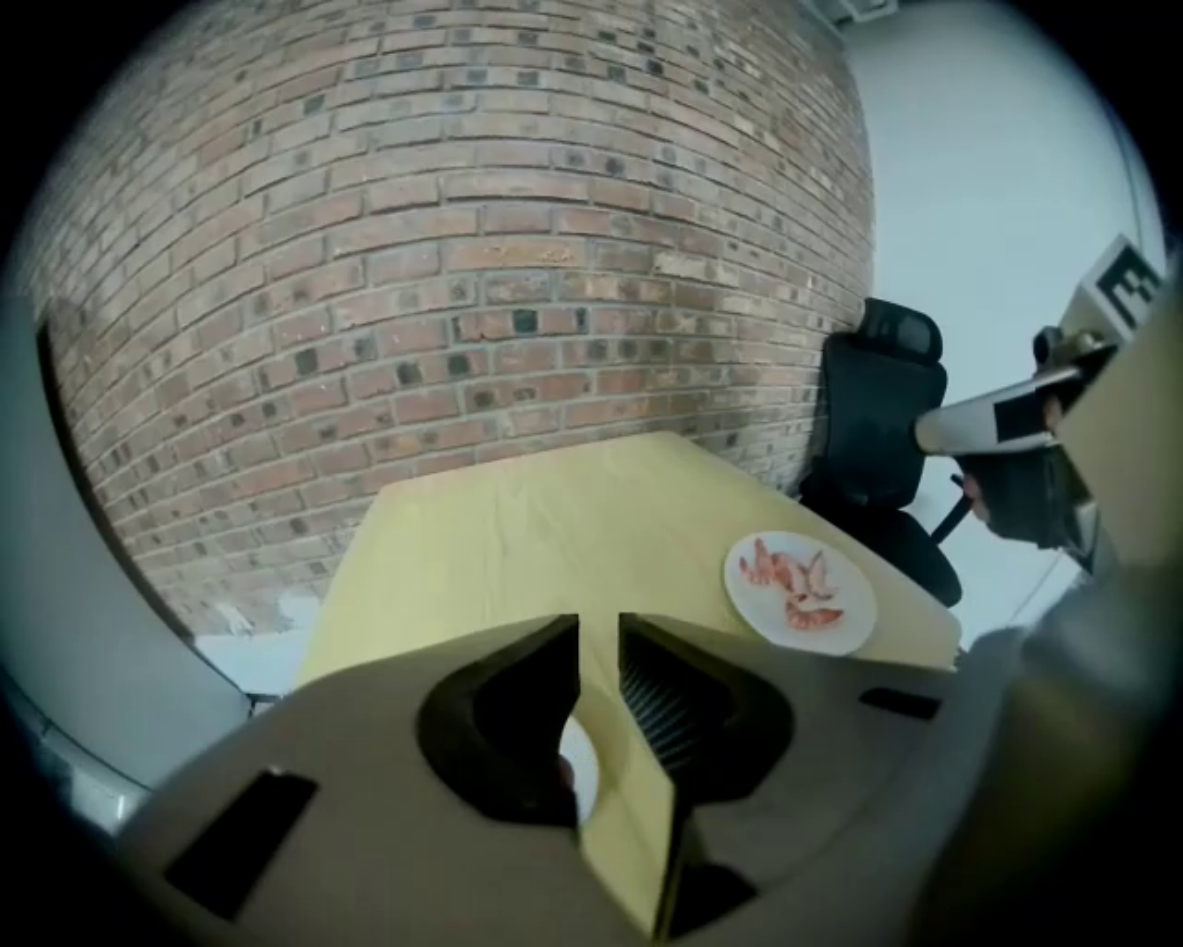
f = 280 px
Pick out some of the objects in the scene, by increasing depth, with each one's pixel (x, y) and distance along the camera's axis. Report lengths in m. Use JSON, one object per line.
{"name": "pink shrimp", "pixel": [799, 618], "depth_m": 0.196}
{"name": "pink shrimp", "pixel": [817, 585], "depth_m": 0.221}
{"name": "pink shrimp", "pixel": [788, 572], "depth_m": 0.242}
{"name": "pink shrimp", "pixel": [762, 574], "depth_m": 0.244}

